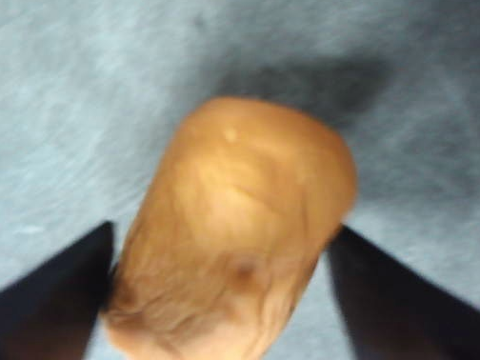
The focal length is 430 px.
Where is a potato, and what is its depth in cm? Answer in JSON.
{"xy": [251, 192], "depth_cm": 8.9}
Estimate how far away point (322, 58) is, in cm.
12.2
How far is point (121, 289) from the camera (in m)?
0.103
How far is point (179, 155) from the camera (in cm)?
9.7
